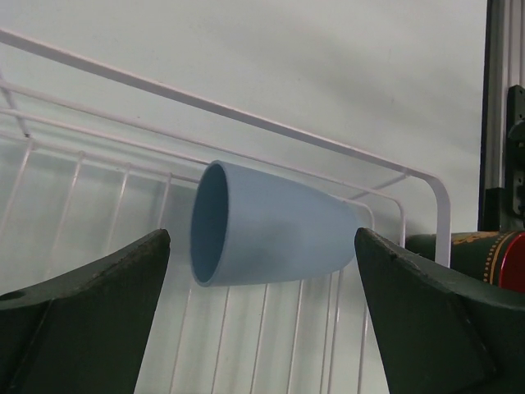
What's the distance to the light-blue cup from the camera position? Roughly is fine. Spell it out. Answer: Nineteen centimetres.
